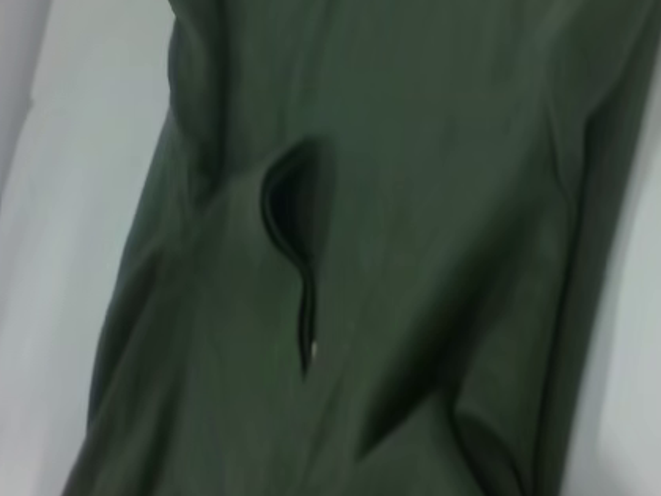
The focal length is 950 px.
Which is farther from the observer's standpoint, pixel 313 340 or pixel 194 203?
pixel 194 203

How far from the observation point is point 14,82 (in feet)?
3.248

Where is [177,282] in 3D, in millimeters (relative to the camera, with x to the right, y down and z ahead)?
(-73, 17, 455)

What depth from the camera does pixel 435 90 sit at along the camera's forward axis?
340mm

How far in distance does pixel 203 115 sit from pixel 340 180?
15.0 cm

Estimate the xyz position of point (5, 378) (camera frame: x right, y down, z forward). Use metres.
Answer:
(-0.250, 0.101, 0.733)

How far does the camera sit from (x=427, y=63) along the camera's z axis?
0.349m

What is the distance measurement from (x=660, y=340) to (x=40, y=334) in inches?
21.38

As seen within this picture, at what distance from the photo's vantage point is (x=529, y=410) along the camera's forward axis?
0.253 metres

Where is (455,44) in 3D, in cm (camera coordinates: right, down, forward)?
(4.4, -7.1, 33.8)

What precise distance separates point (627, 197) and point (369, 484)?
0.372ft

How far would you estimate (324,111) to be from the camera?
408 mm

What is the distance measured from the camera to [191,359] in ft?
1.416

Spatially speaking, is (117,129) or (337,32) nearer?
(337,32)

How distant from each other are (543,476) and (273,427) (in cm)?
13.7

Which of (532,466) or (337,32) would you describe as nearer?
(532,466)

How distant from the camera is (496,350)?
0.869 ft

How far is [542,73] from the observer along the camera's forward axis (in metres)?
0.286

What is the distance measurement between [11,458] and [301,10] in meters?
0.389

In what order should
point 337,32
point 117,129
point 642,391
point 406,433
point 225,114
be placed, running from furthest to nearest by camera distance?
1. point 117,129
2. point 225,114
3. point 337,32
4. point 406,433
5. point 642,391

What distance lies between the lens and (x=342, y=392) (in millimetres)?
334

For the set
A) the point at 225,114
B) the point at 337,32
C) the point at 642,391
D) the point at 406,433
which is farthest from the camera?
the point at 225,114

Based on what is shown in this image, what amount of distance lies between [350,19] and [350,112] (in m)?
0.048
